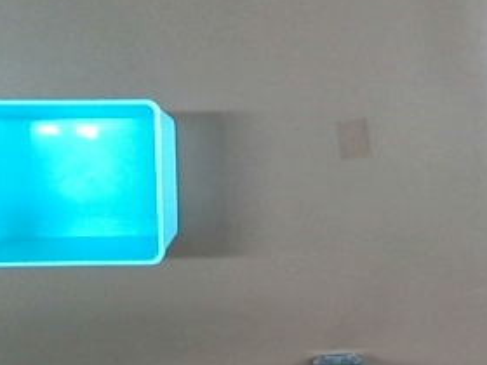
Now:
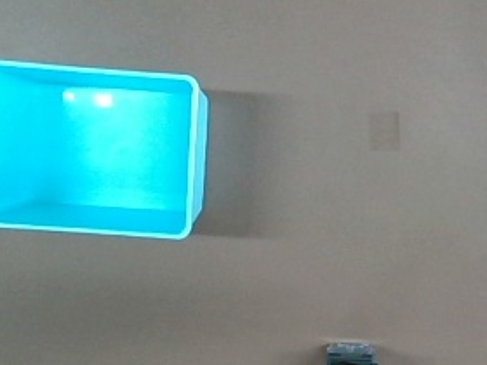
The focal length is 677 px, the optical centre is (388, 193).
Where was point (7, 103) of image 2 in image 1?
out of view
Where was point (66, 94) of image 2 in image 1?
[35, 127]
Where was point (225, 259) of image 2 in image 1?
[204, 280]
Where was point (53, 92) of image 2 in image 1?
[18, 127]
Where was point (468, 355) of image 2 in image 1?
[457, 357]
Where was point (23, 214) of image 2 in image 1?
out of view
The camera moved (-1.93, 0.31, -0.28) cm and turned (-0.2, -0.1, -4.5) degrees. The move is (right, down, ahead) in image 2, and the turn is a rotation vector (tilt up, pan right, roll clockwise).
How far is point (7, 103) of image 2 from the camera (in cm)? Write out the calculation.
Same point in image 1: out of view, so can't triangulate
Depth by eye ≈ 46.0 cm
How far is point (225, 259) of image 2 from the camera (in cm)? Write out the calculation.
Same point in image 1: (204, 280)
Lens distortion: small
With the camera's turn undone = (204, 280) rotated by (0.2, 0.1, 4.5) degrees = (199, 263)
Parallax in x = 199 - 225 = -26 px
Pixels from centre = 199 - 388 = -189 px
Depth = (focal length * move right - pixels from centre * move ahead) / parallax = (677 * (-1.93) - (-189) * (-0.28)) / (-26) = (-1306.61 - 52.92) / (-26) = -1359.53 / (-26) = 52.3 cm
